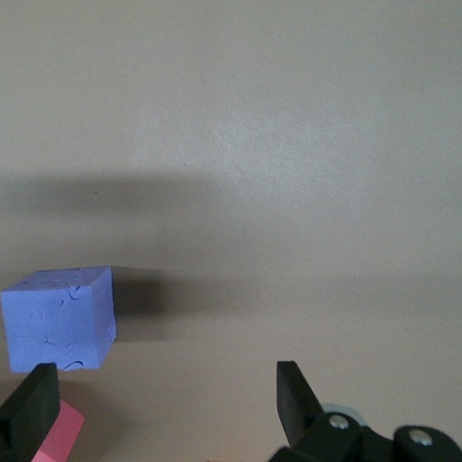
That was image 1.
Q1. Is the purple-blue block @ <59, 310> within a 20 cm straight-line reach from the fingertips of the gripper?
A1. yes

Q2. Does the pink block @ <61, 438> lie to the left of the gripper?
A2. yes

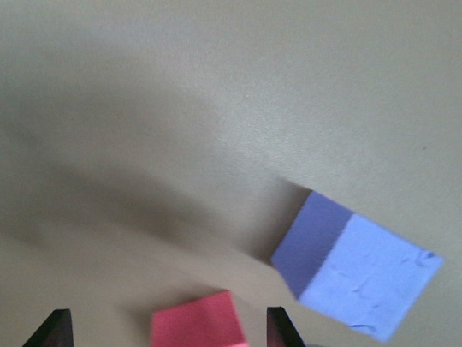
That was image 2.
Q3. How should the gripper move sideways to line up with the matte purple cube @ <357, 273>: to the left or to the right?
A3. right

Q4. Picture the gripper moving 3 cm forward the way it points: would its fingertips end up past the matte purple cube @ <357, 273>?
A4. yes

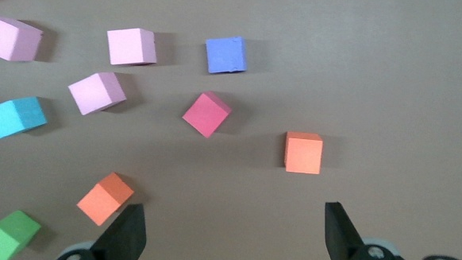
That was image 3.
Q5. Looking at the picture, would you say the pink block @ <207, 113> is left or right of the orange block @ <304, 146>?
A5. left

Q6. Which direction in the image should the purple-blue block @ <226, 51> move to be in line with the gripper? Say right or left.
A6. right

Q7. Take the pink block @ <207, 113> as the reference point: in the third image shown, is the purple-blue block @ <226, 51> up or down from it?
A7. up

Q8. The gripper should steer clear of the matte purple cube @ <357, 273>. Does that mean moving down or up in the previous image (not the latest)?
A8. down

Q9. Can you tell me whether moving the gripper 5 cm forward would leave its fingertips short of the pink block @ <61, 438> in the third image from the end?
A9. yes

